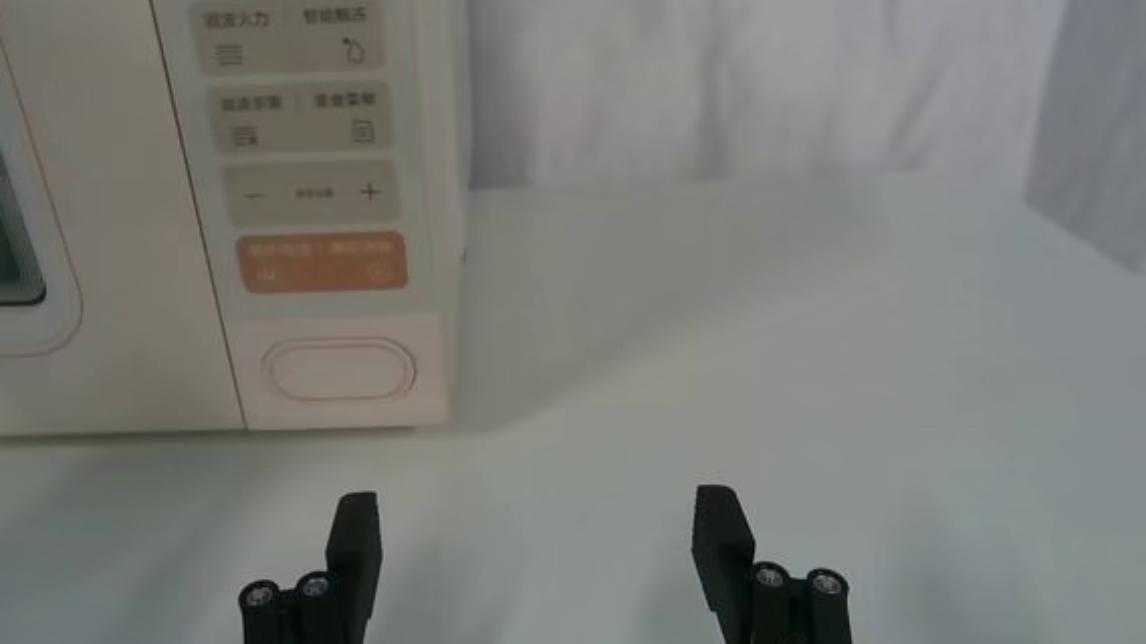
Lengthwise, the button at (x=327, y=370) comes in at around 5.6 centimeters.
